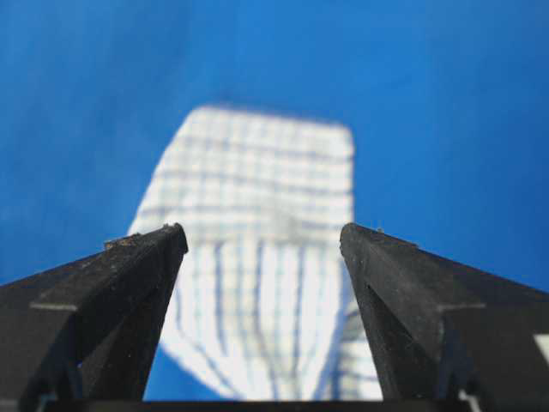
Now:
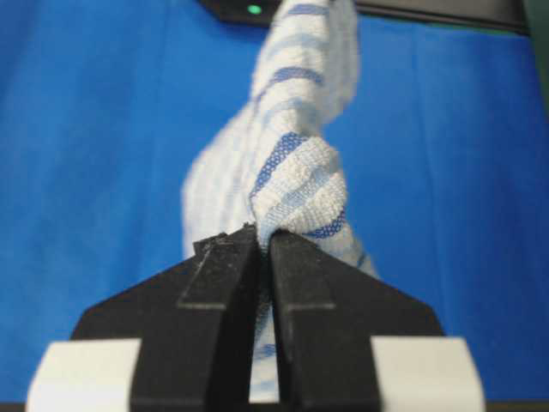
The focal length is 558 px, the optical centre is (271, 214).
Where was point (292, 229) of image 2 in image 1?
moved
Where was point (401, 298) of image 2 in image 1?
on the gripper
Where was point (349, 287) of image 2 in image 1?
on the gripper
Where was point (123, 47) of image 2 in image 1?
out of view
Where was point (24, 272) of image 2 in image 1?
[96, 152]
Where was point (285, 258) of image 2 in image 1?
on the gripper
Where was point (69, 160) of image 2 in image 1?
[147, 23]
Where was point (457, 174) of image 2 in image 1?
out of view
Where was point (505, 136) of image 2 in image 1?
out of view
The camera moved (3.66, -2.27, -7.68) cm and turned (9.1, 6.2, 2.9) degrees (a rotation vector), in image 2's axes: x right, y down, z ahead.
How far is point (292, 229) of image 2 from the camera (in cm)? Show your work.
Same point in image 1: it moved, so can't triangulate
Estimated depth ≈ 13.4 cm
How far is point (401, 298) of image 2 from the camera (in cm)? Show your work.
Same point in image 1: it moves with the camera, so can't triangulate
Estimated depth ≈ 9.2 cm
